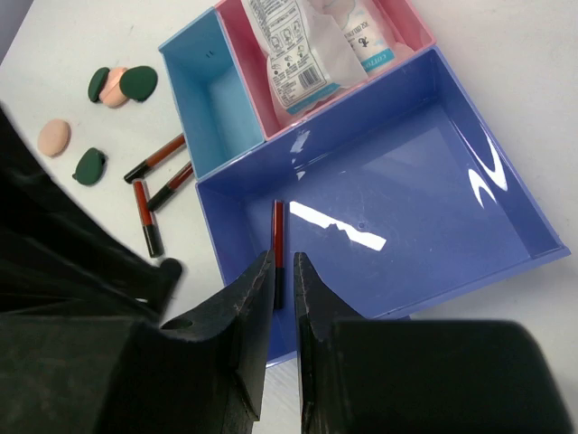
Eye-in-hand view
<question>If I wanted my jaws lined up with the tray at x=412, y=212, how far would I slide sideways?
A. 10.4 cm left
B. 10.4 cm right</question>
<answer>B</answer>
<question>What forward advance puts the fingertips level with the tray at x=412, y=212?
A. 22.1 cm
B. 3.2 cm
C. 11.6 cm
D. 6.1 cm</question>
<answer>C</answer>
